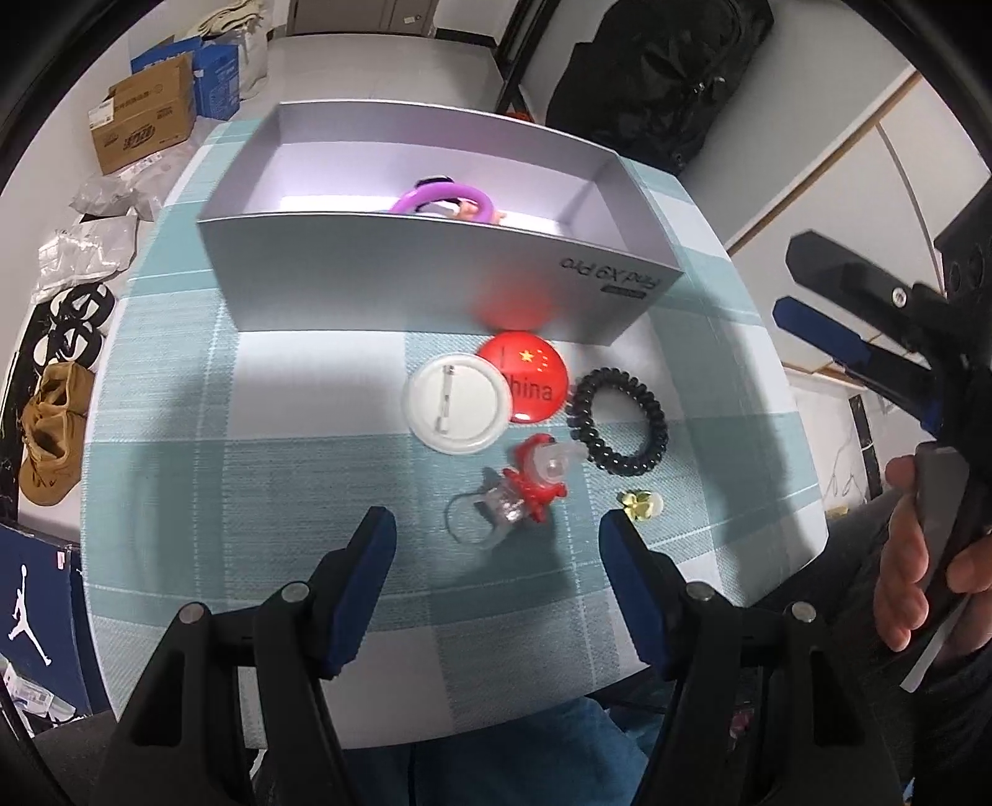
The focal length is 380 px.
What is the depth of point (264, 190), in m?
0.128
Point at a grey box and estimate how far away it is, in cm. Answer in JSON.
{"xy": [304, 250], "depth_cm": 10.2}
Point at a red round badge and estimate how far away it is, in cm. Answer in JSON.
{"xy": [535, 373], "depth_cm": 16.1}
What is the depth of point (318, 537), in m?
0.118
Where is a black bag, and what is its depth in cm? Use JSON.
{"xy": [649, 110], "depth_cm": 33.8}
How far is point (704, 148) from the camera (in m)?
0.389
